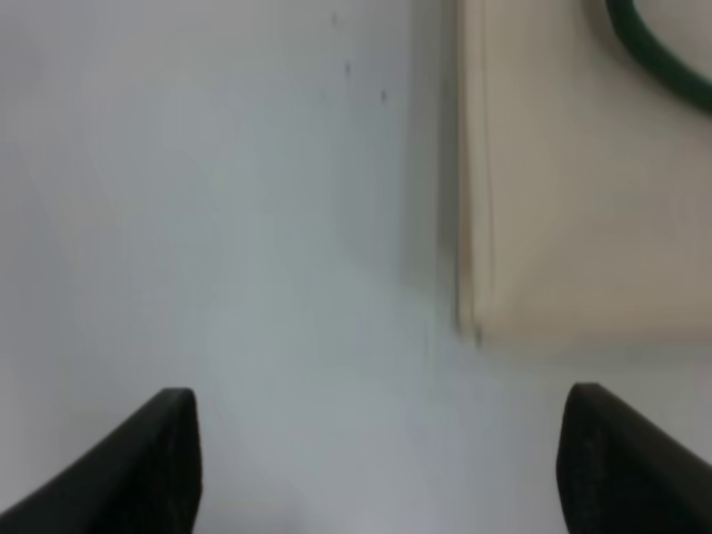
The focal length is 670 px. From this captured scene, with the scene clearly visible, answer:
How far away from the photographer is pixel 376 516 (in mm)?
361

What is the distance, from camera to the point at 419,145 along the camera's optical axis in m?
0.365

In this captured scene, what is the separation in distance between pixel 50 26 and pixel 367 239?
0.205 m

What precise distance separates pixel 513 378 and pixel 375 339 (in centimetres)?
7.7

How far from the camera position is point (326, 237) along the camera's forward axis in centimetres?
36.3

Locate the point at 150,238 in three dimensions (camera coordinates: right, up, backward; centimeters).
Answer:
(-11.3, 1.7, -36.2)

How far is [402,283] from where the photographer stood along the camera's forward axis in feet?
1.191

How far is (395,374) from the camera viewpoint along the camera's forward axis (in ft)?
1.187

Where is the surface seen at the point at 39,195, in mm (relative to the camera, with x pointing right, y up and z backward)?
(-172, 40, -362)

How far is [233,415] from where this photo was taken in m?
0.361

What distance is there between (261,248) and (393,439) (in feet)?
0.408

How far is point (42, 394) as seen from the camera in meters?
0.360

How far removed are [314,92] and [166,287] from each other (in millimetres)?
131

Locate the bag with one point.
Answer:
(579, 200)

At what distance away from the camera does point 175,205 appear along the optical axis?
363mm
